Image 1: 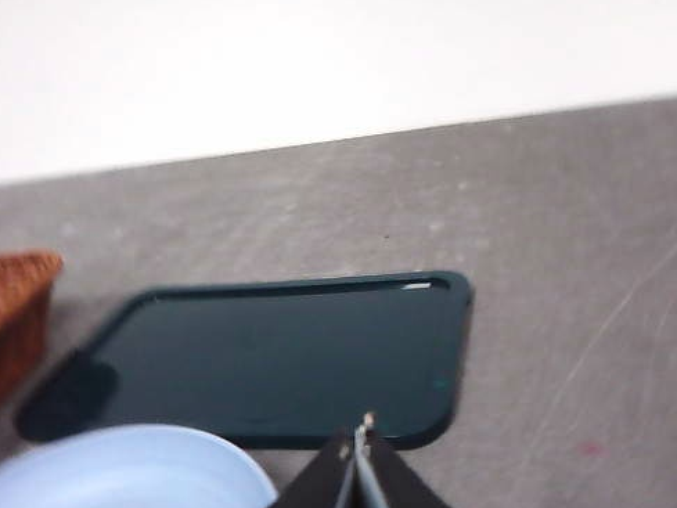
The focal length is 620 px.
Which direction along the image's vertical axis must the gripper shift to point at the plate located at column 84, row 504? down
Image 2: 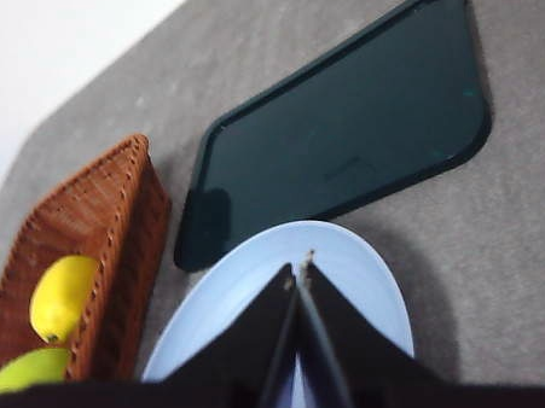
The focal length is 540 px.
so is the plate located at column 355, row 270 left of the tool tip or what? no
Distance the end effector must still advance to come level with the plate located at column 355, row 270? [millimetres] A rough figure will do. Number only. 143
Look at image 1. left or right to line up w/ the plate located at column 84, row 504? left
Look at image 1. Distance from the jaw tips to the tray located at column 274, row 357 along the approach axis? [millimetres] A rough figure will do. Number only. 242
